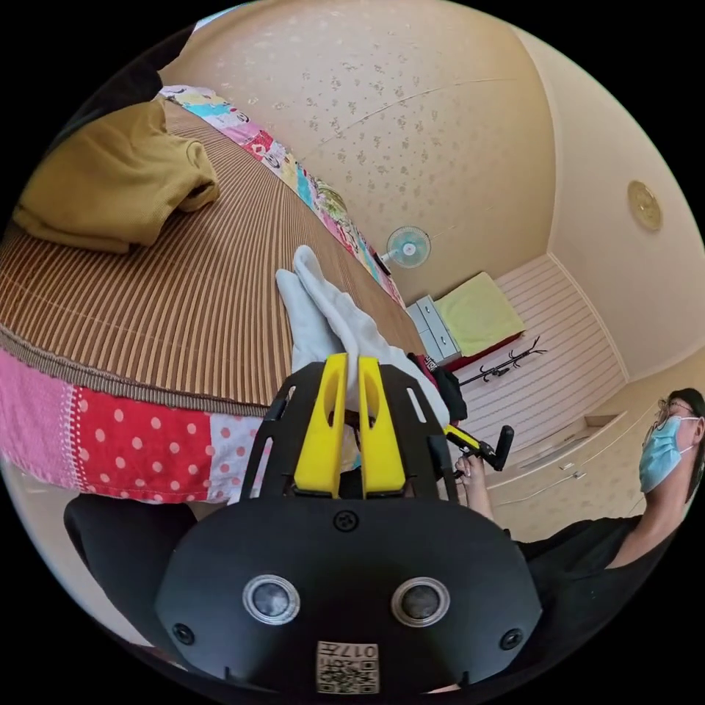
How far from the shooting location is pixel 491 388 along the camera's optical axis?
289.0 centimetres

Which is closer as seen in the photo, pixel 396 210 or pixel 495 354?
pixel 396 210

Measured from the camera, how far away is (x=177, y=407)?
0.551 ft

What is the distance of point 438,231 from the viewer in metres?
2.216

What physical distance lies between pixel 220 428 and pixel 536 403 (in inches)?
146.69

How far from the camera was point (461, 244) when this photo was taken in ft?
7.998

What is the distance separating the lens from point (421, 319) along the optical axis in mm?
3175

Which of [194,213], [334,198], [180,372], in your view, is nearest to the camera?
[180,372]

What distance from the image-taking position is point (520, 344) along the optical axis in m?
2.711

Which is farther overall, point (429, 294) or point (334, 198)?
point (429, 294)

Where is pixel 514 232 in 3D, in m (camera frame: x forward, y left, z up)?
(2.258, -2.423, 1.966)

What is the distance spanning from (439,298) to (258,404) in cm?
361.6

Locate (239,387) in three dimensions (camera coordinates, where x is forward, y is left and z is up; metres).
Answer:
(0.246, 0.155, -0.035)

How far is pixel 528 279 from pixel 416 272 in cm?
219.0

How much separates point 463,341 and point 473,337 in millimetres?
171

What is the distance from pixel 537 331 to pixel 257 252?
150.76 inches

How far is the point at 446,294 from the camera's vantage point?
3279 mm

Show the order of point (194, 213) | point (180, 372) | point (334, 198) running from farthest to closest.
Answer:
point (334, 198)
point (194, 213)
point (180, 372)

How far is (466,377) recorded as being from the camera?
314.7cm

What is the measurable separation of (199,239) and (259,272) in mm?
144

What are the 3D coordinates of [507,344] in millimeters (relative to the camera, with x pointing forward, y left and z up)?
(2817, -2435, 265)

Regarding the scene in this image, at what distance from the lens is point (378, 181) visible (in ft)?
5.246
